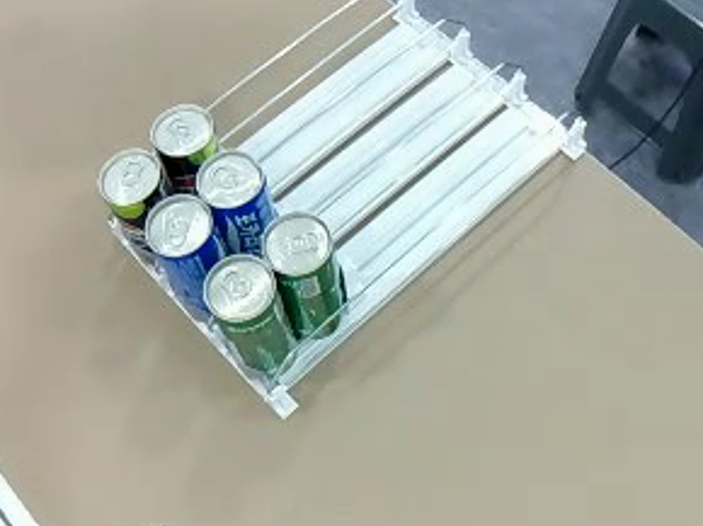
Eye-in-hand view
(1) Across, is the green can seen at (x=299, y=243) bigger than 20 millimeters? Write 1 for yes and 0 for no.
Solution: 1
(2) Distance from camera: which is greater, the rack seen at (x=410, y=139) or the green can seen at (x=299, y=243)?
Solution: Looks like the rack.
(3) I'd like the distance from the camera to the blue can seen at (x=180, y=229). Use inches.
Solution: Roughly 24.6 inches from the viewpoint.
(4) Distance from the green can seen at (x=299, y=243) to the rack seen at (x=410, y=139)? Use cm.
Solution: Roughly 23.6 centimeters.
